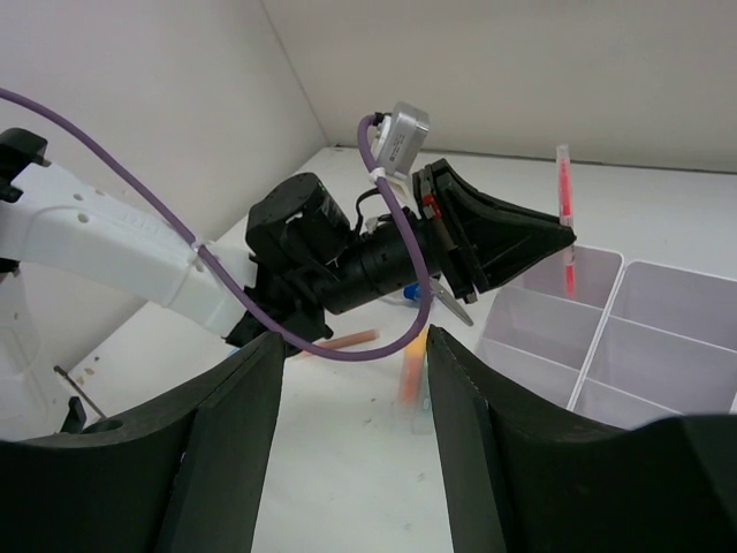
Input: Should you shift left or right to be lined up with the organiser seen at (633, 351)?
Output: right
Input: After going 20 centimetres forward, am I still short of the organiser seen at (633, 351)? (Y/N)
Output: N
